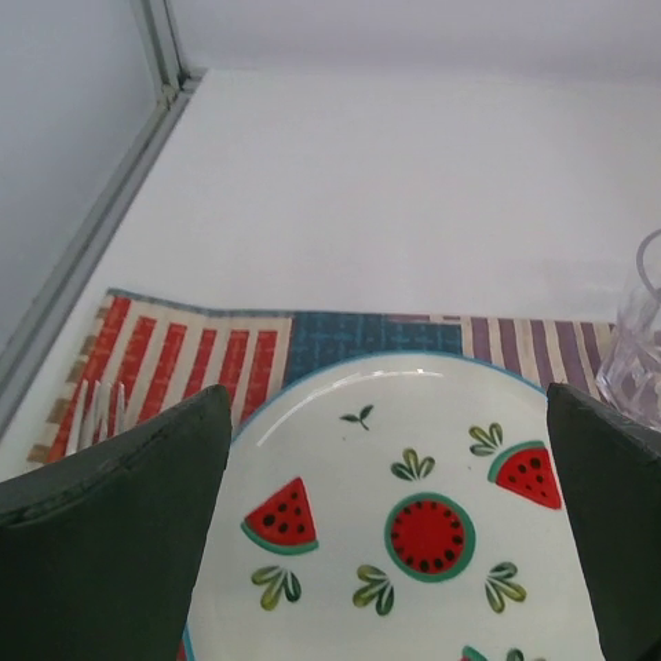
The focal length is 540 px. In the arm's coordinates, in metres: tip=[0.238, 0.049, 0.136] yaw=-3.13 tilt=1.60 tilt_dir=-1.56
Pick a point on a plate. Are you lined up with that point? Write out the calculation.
Plate: pixel (389, 526)
Spot straight below the gripper: (379, 552)
Offset right in the picture ~ 0.005 m
Offset up in the picture ~ 0.012 m
Picture right, in the arm's axes = (cos(yaw), sin(yaw)) = (cos(-3.13), sin(-3.13)) = (-1.000, -0.012)
Picture up, in the arm's axes = (-sin(yaw), cos(yaw)) = (0.012, -1.000)
Move = offset right * picture right + offset up * picture up = 0.005 * (-1.000, -0.012) + 0.012 * (0.012, -1.000) = (-0.005, -0.012) m
New position = tip + move = (0.238, 0.049) + (-0.005, -0.012) = (0.233, 0.037) m
Distance to move = sqrt((-0.005)**2 + (-0.012)**2) = 0.013 m
Lined up (within 0.02 m)? 0.013 < 0.02, so yes
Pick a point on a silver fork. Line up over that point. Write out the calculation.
Silver fork: pixel (92, 402)
Spot straight below the gripper: (379, 552)
Offset right in the picture ~ -0.153 m
Offset up in the picture ~ 0.075 m
Picture right, in the arm's axes = (cos(yaw), sin(yaw)) = (cos(-3.13), sin(-3.13)) = (-1.000, -0.012)
Picture up, in the arm's axes = (-sin(yaw), cos(yaw)) = (0.012, -1.000)
Move = offset right * picture right + offset up * picture up = -0.153 * (-1.000, -0.012) + 0.075 * (0.012, -1.000) = (0.154, -0.073) m
New position = tip + move = (0.238, 0.049) + (0.154, -0.073) = (0.392, -0.024) m
Distance to move = sqrt(0.154**2 + (-0.073)**2) = 0.170 m
Lined up before the move (within 0.02 m)? 0.170 >= 0.02, so no
